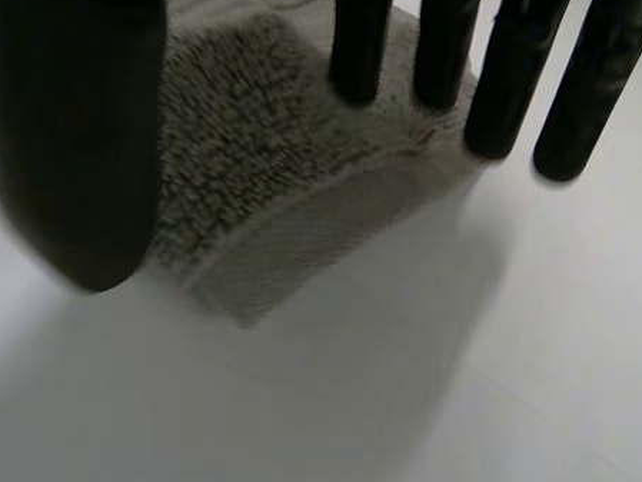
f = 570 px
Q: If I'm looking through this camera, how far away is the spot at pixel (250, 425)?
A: I'd estimate 11.9cm.
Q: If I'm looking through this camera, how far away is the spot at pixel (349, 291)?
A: I'd estimate 15.0cm.
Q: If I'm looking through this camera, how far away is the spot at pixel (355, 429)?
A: I'd estimate 12.8cm.
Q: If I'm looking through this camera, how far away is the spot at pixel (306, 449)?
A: I'd estimate 12.2cm.
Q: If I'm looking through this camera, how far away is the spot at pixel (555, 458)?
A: I'd estimate 14.6cm.
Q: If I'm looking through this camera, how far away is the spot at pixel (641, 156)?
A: I'd estimate 29.0cm.
